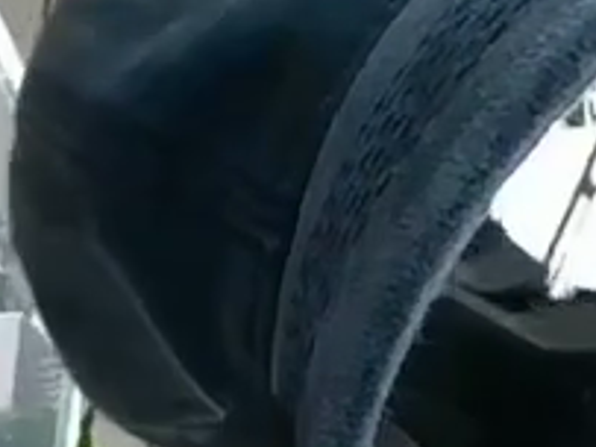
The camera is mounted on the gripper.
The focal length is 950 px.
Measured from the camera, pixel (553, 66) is 3in away.
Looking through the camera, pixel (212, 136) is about 5in away.
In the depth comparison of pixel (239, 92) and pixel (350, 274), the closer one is pixel (350, 274).
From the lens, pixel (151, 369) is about 5in away.
